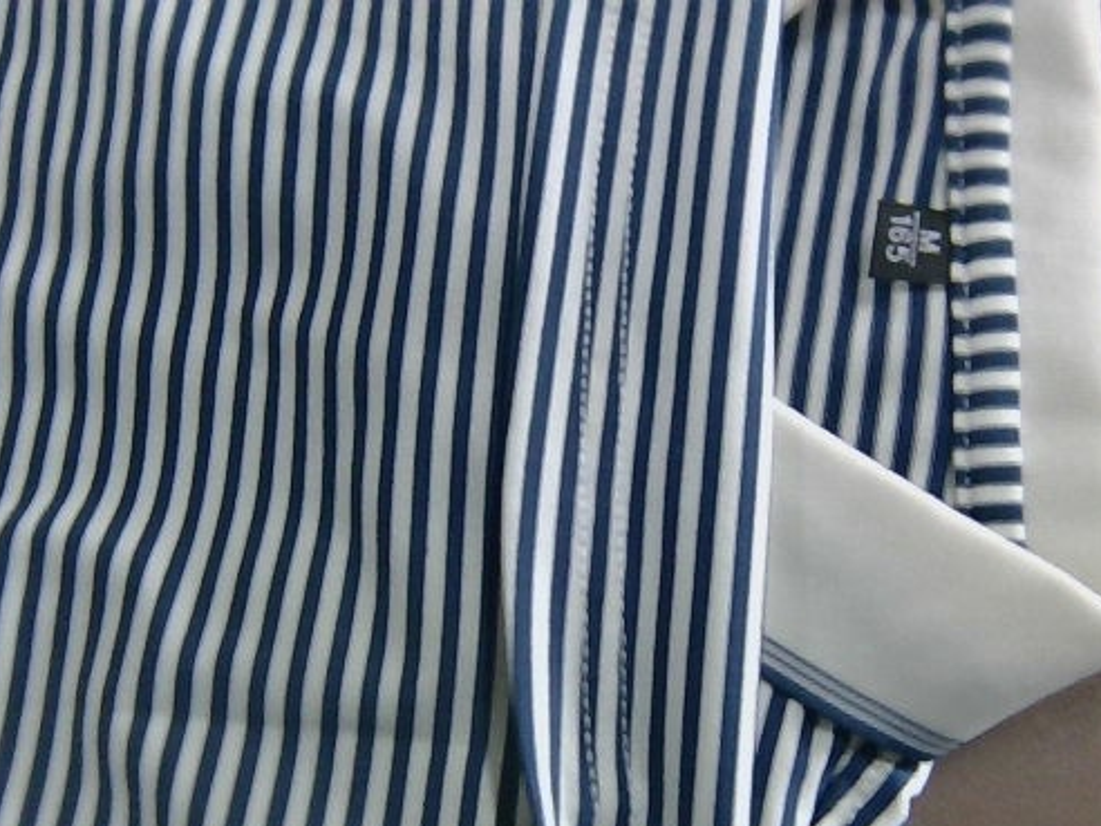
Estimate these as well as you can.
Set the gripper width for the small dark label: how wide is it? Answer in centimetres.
1.3 centimetres
